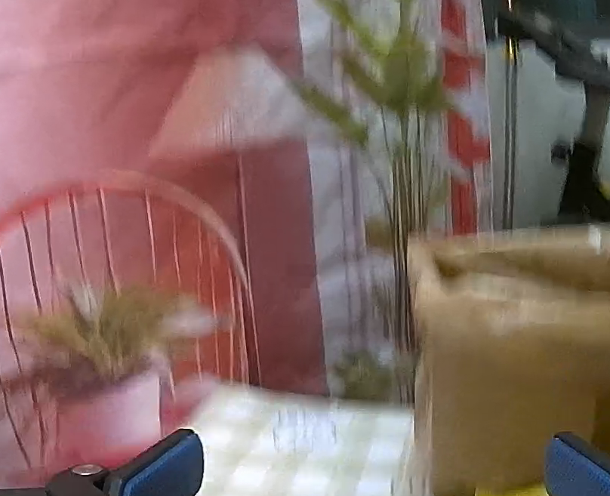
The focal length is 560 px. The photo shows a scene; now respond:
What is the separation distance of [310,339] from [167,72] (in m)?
0.426

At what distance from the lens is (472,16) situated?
886 millimetres

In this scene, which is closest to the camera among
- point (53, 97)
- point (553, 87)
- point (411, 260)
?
point (411, 260)

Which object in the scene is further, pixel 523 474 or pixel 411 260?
pixel 411 260

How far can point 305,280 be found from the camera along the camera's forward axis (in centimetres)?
79.5

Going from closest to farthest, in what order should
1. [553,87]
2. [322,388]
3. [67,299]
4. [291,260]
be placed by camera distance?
[67,299] → [291,260] → [322,388] → [553,87]

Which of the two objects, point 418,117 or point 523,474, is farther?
point 418,117

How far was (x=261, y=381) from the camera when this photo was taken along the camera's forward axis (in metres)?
0.780

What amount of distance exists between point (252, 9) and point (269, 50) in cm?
5.9

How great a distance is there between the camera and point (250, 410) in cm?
67.8

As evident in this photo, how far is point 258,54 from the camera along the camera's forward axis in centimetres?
69.0

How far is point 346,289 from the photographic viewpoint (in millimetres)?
841

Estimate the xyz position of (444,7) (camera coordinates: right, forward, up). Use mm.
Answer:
(217, 851, 401)

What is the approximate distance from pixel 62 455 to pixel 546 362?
570mm

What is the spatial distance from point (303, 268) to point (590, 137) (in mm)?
686

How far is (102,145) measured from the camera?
1.959ft

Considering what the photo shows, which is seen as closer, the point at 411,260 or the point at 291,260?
the point at 411,260

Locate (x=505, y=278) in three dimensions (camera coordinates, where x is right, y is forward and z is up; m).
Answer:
(0.185, 0.500, -0.026)

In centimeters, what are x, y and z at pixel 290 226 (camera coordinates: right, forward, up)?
(-2.0, 76.5, 3.0)

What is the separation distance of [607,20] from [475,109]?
76.4cm

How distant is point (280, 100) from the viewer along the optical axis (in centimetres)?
72.0

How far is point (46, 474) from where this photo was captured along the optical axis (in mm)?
605

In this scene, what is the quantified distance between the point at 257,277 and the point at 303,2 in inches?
14.76
